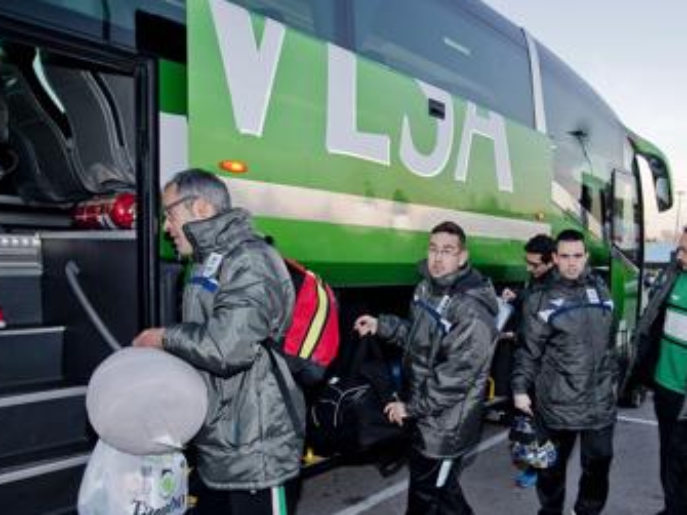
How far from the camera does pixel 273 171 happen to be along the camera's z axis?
121 inches

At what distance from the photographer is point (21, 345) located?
3.23 meters

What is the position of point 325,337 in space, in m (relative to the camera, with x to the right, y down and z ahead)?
(-0.06, 0.31, 2.28)

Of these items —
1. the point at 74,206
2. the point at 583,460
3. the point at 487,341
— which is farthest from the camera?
the point at 74,206

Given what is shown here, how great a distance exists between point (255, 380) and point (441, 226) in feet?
3.92

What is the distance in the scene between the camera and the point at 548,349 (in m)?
3.24

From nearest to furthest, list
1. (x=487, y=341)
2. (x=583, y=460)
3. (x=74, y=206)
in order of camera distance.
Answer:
(x=487, y=341)
(x=583, y=460)
(x=74, y=206)

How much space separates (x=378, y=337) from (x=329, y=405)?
1.48ft

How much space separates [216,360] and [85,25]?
1726 millimetres

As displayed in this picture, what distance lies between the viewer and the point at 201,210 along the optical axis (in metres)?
2.19

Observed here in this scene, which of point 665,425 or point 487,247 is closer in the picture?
point 665,425

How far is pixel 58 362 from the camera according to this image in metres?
3.36

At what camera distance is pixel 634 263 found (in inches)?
285

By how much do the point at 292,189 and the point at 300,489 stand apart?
91.0 inches

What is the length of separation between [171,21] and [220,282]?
1.66 m

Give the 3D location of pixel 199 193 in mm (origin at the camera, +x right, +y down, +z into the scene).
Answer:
(-474, -212, 2183)

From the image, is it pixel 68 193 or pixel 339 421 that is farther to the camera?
pixel 68 193

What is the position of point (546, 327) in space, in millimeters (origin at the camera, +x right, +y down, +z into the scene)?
(1150, 394, 3201)

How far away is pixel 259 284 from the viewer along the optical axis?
2.03 meters

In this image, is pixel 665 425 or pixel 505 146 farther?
pixel 505 146

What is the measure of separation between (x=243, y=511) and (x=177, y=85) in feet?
6.48

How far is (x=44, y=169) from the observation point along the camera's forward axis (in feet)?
14.4

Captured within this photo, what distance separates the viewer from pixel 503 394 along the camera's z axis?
4.61 m
